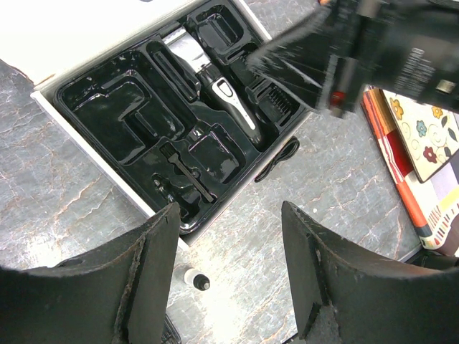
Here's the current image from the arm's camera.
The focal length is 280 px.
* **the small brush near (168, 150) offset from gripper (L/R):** 0.07 meters left
